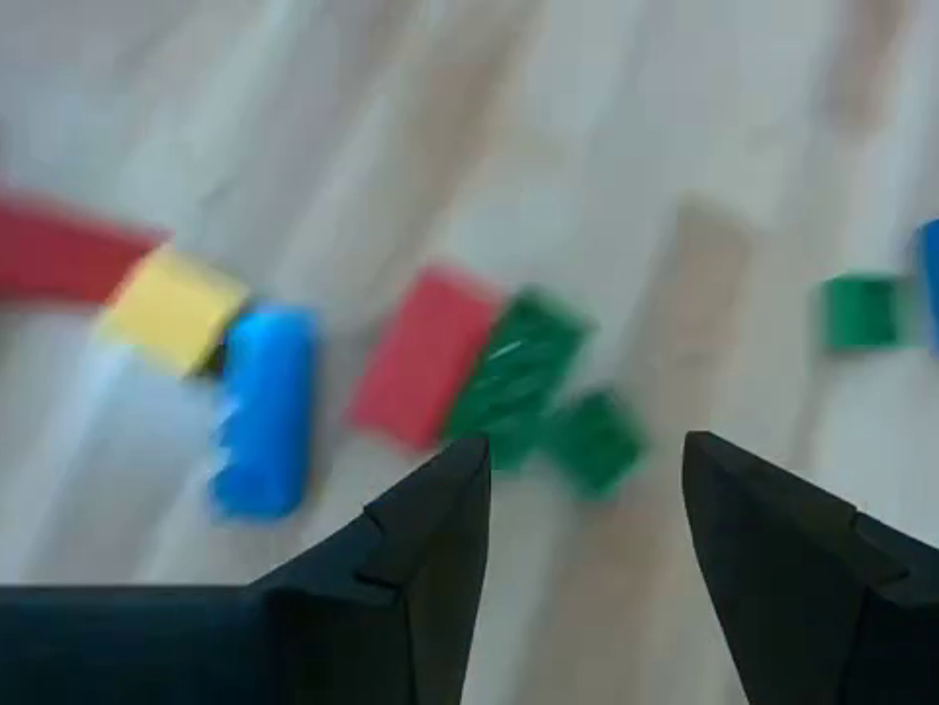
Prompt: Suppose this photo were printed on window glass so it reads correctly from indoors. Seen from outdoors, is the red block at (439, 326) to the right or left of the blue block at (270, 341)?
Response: Left

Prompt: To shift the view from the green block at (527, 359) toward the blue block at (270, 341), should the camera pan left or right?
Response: Left

